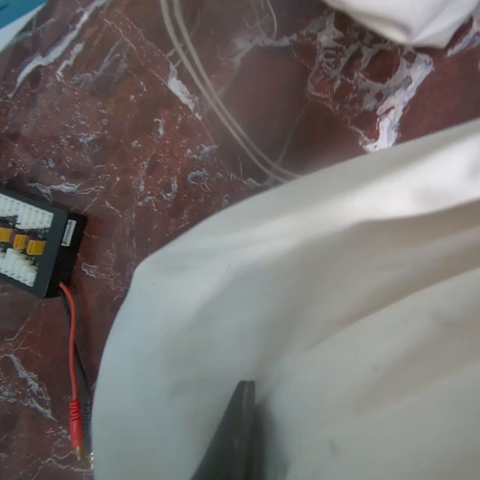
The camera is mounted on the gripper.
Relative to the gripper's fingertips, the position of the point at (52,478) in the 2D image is lower.
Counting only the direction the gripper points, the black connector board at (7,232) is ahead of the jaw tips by 13.9 centimetres.
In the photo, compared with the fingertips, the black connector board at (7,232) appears higher.
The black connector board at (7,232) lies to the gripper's left.
